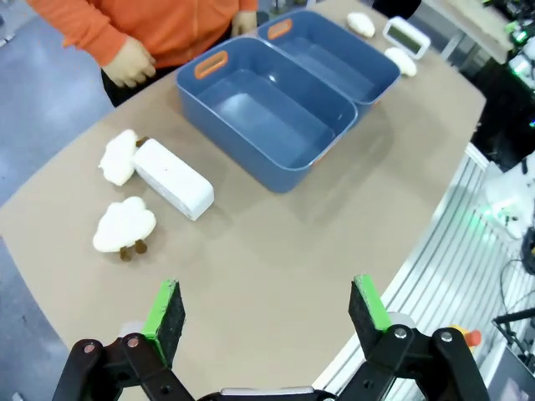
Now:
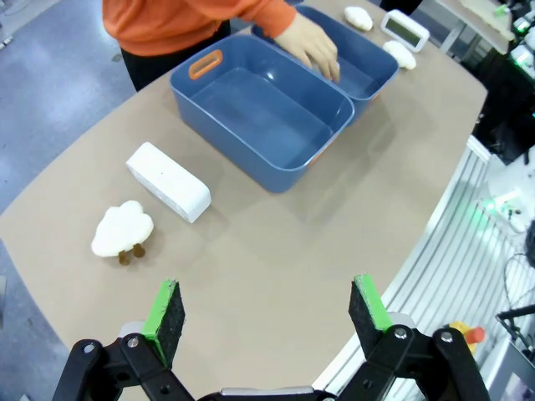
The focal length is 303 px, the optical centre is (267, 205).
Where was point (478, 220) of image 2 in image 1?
[475, 226]
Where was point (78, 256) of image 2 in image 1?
[78, 251]
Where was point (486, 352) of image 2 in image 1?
[482, 356]
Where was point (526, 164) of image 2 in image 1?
[524, 172]
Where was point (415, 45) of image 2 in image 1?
[415, 53]
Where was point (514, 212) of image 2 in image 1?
[511, 219]
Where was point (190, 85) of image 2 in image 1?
[195, 84]
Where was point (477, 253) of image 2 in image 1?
[474, 259]
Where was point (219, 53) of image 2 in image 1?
[224, 54]
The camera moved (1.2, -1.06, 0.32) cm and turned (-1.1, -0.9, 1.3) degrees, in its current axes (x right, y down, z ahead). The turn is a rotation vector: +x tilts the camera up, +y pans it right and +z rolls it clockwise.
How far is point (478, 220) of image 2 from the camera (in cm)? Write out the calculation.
In image 1: (475, 226)
Lens distortion: too large to triangulate
Estimated depth ≈ 71.9 cm
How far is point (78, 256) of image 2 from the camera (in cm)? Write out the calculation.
In image 1: (78, 251)
Lens distortion: too large to triangulate
Estimated depth ≈ 42.4 cm
